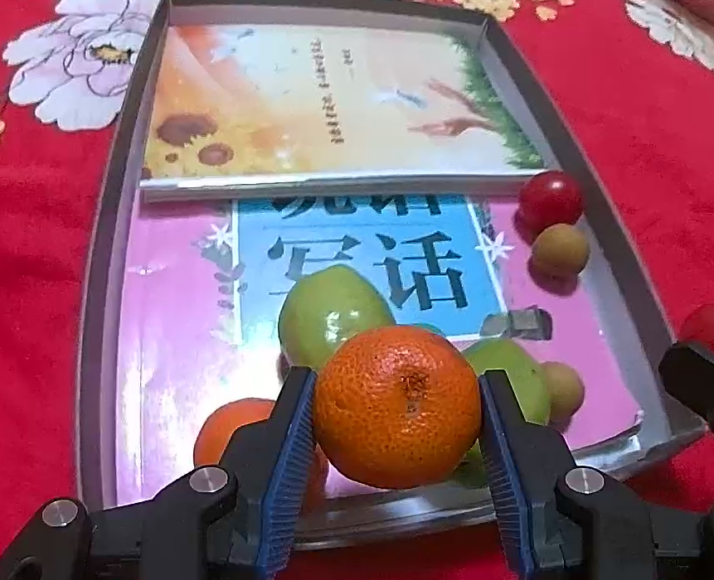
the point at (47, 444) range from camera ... 15.8 cm
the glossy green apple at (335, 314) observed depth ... 16.7 cm
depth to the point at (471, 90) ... 29.2 cm
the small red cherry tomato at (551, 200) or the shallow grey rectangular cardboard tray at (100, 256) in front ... The shallow grey rectangular cardboard tray
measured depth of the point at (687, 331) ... 13.5 cm
